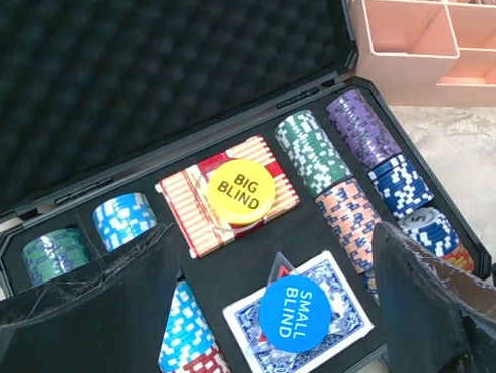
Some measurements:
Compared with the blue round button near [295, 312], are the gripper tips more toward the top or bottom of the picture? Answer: Top.
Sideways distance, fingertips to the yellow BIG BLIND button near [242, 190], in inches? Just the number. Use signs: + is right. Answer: -1.3
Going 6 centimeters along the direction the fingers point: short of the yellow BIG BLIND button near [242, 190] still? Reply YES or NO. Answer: YES.
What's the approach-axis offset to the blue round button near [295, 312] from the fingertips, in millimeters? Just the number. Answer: 40
